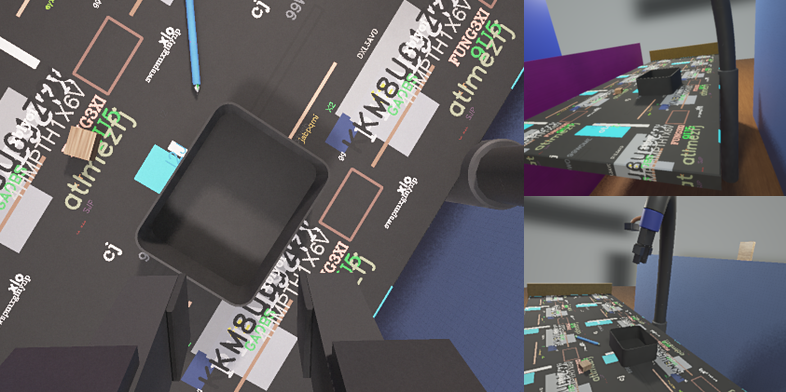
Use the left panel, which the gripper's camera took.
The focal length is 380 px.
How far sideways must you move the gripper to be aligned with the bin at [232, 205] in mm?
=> 27 left
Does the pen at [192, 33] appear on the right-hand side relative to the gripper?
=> No.
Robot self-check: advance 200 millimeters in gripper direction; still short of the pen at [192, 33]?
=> Yes.
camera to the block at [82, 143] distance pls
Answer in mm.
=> 437
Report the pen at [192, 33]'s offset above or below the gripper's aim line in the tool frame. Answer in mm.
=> 108 up
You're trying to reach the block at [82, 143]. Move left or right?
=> left
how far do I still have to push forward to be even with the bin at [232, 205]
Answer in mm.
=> 341
